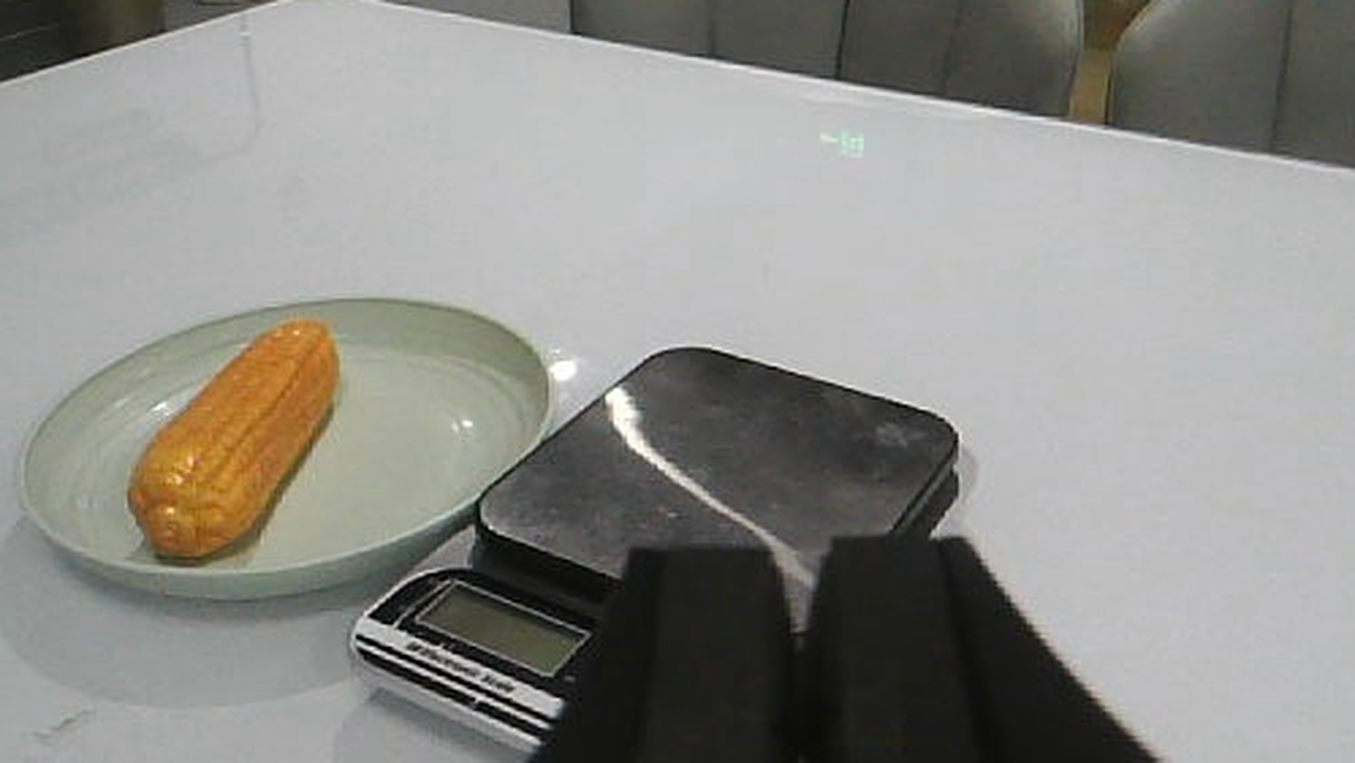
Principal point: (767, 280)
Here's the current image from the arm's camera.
Taking the camera as the origin, where is the corn? Express it as x, y, z in cm along x right, y down, z forward.
(-19.5, 7.0, 46.8)

